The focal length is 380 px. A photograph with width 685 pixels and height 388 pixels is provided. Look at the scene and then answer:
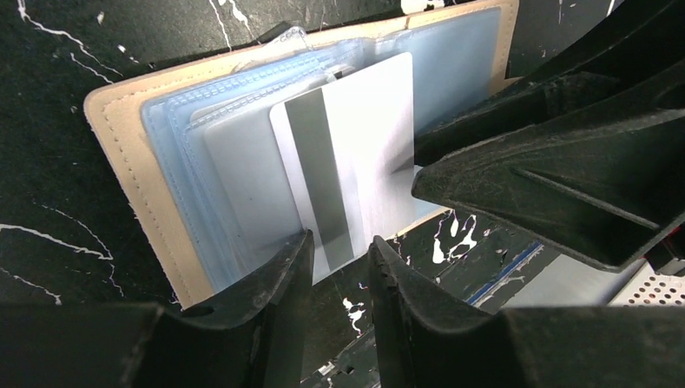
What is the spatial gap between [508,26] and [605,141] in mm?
69

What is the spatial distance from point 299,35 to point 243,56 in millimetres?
19

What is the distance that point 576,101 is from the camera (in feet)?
0.453

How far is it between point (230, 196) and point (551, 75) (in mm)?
122

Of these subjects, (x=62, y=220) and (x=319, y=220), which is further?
(x=319, y=220)

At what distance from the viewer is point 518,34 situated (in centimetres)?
17.4

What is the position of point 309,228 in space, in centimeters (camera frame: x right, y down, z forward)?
(-1.3, 1.3, 14.6)

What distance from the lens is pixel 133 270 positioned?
124 mm

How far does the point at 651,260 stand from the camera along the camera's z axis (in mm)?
136

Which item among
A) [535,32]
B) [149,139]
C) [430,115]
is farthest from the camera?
[535,32]

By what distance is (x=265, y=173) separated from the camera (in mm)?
123

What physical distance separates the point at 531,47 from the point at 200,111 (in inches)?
6.46

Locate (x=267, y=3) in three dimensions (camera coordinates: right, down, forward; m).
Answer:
(-0.021, -0.054, 0.106)

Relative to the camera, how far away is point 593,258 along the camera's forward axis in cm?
13.6

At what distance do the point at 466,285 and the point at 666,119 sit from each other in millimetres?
207

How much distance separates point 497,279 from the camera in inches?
12.34

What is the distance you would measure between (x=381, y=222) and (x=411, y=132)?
43 millimetres

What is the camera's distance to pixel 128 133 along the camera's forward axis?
0.094 metres

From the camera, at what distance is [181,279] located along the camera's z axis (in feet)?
0.419

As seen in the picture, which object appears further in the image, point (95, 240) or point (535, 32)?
point (535, 32)

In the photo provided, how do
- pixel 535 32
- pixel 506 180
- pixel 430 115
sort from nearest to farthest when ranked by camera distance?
1. pixel 506 180
2. pixel 430 115
3. pixel 535 32

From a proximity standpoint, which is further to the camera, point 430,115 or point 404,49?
point 430,115

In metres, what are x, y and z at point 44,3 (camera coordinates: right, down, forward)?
(-0.065, -0.041, 0.081)
